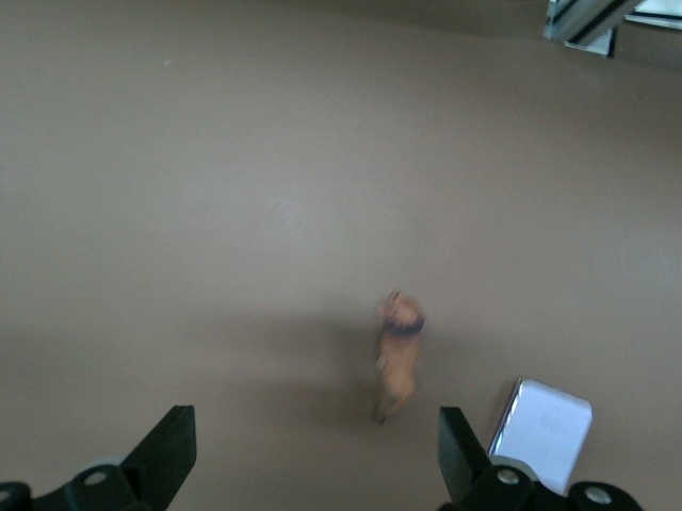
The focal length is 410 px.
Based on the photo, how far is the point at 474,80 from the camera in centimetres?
39.7

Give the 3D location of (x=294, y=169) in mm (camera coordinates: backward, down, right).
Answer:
(-390, -85, -47)

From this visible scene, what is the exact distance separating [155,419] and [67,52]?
35.1 cm

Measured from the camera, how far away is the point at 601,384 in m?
0.405

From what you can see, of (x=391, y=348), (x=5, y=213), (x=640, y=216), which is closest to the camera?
(x=391, y=348)

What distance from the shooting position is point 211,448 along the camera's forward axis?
38.8 centimetres

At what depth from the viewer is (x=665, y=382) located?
16.03 inches

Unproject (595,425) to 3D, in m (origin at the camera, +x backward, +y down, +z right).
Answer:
(-0.404, 0.163, 0.248)

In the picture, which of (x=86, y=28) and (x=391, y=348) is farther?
(x=86, y=28)

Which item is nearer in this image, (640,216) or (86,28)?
(86,28)

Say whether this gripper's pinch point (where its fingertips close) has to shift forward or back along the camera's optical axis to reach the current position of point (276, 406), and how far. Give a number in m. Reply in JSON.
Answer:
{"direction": "forward", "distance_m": 0.227}

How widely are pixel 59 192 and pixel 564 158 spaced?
1.580 feet

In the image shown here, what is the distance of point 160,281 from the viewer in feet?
1.263

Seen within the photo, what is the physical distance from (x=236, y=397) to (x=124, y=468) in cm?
28.9

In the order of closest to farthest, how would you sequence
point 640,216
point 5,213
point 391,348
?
point 391,348 → point 5,213 → point 640,216

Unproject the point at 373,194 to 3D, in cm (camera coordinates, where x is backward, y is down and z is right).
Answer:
(-39.4, -6.3, 2.8)

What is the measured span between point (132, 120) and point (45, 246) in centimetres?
14.2

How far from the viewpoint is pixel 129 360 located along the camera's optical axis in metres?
0.384

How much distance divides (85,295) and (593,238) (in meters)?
0.489

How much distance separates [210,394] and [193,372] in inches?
1.05

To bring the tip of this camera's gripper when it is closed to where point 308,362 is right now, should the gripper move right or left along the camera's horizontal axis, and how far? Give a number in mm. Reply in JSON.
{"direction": "left", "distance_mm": 24}

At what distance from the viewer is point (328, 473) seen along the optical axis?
394mm

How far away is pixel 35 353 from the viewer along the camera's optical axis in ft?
1.246

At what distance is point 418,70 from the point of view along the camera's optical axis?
1.295 ft

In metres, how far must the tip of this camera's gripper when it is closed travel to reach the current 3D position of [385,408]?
0.246

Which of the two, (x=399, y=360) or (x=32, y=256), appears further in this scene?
(x=32, y=256)

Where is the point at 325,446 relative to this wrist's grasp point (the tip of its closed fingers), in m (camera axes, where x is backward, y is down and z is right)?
(-0.229, 0.116, -0.008)
